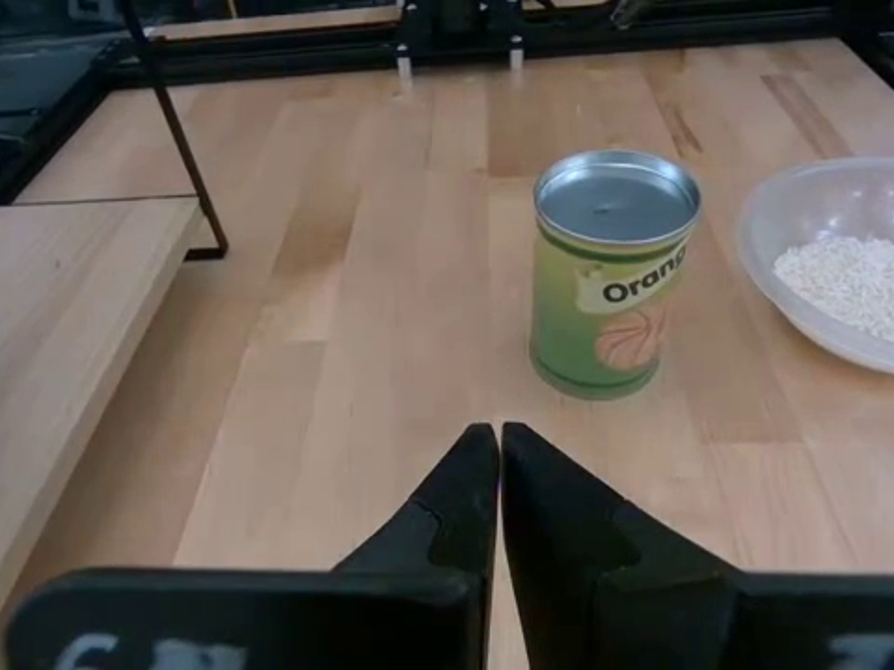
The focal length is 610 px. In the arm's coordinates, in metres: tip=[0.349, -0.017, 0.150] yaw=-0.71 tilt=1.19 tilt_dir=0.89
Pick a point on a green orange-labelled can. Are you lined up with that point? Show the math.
Green orange-labelled can: pixel (617, 278)
Spot straight below the gripper: below the picture
Offset right in the picture: about 0.058 m
Offset up in the picture: about 0.130 m
Picture right, in the arm's axes = (cos(yaw), sin(yaw)) = (cos(-0.71), sin(-0.71)) = (0.758, -0.652)
Picture up, in the arm's axes = (-sin(yaw), cos(yaw)) = (0.652, 0.758)
Move = offset right * picture right + offset up * picture up = 0.058 * (0.758, -0.652) + 0.130 * (0.652, 0.758) = (0.129, 0.061) m
Target = tip + move = (0.349, -0.017) + (0.129, 0.061) = (0.478, 0.044) m
Length of the move = sqrt(0.129^2 + 0.061^2) = 0.143 m
Lined up (within 0.02 m)? 0.143 >= 0.02, so no
